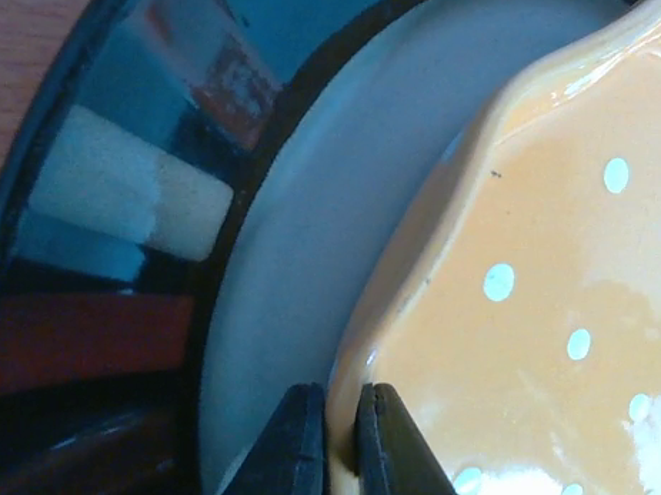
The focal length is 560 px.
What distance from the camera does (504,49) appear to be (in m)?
0.108

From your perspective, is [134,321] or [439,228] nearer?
[134,321]

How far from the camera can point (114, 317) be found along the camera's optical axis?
0.072 metres

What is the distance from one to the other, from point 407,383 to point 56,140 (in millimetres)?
72

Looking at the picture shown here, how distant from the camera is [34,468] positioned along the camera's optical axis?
2.83 inches

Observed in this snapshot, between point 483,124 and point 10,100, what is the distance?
3.01 inches

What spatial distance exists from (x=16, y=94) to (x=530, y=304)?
0.325 ft

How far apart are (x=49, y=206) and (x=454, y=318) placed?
7.3cm

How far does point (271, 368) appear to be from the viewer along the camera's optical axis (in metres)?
0.095

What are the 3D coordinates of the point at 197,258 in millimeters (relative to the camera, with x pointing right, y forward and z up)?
(-19, 78, -2)

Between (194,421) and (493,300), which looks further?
(493,300)

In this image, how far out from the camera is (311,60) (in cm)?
8.1

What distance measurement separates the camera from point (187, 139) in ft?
0.233

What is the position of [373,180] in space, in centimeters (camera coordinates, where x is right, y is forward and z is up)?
(0.8, 9.8, 1.2)

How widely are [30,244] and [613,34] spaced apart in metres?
0.108

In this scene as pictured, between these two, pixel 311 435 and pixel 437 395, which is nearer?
pixel 311 435

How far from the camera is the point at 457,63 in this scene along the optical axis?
102 millimetres

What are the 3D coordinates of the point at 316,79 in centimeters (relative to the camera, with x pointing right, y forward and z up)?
(-0.2, 8.4, 2.6)

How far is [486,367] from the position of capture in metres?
0.112

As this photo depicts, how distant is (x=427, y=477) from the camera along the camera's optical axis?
6.3 centimetres

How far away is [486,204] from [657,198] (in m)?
0.051
